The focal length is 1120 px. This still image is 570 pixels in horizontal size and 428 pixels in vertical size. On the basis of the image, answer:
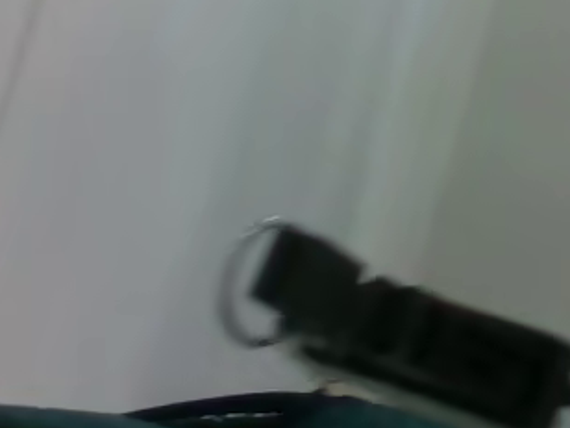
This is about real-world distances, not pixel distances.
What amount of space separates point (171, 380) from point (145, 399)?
37 mm

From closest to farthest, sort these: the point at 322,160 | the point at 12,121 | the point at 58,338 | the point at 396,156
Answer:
the point at 12,121 → the point at 58,338 → the point at 322,160 → the point at 396,156

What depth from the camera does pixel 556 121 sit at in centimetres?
147.7

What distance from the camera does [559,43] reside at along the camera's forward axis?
58.52 inches

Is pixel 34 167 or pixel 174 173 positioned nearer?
pixel 34 167

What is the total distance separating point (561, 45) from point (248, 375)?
69.9cm

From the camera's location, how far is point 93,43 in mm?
681

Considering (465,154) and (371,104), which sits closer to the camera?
(371,104)

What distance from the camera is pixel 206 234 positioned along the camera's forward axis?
89.6cm

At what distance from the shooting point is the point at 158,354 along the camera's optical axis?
87.8cm

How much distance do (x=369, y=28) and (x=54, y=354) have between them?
0.509 m

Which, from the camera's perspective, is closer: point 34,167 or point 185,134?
point 34,167

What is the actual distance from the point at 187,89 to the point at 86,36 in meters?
0.143

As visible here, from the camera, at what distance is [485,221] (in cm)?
147.8

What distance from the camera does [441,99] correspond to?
141.7 cm

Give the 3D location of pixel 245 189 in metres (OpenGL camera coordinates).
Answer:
(-0.033, 0.020, -0.939)

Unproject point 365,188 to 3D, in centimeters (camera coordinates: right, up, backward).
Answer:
(8.8, 2.8, -123.0)

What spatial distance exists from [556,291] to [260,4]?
732 mm

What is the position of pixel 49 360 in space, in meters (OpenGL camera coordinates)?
(-0.148, -0.092, -0.738)

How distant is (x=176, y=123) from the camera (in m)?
0.801

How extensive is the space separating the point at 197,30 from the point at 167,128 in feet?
0.235

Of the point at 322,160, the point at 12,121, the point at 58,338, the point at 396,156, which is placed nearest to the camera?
the point at 12,121

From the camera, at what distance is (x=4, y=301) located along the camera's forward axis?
2.213ft
